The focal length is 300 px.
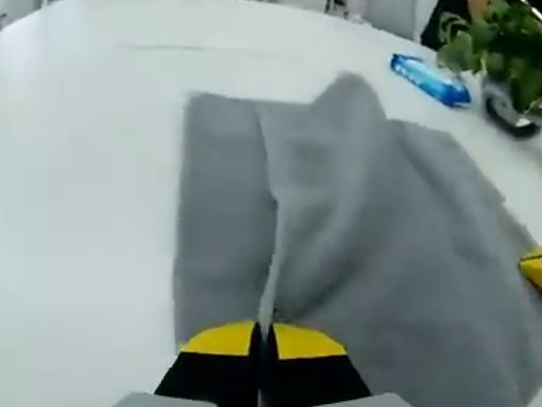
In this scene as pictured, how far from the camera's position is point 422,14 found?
69.98 inches

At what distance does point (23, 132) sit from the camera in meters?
0.21

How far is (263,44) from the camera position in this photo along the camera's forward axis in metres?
0.49

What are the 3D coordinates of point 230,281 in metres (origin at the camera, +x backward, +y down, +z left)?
(-0.158, 0.043, 0.022)

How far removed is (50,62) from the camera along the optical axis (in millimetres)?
330

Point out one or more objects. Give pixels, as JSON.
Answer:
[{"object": "grey towel", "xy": [387, 223]}]

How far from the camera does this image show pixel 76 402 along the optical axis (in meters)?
0.10

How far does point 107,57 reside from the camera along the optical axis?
358 millimetres

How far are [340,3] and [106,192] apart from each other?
120.83 inches

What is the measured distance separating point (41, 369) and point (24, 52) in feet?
1.84

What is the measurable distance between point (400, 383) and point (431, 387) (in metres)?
0.02

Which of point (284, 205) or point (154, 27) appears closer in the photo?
point (284, 205)

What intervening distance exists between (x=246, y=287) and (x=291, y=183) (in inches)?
3.35

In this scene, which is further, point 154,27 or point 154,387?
point 154,27

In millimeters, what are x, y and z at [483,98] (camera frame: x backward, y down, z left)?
(-505, -226, -468)

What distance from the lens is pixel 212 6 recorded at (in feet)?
2.39

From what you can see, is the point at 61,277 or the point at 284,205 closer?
the point at 61,277

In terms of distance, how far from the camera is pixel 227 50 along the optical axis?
17.16 inches
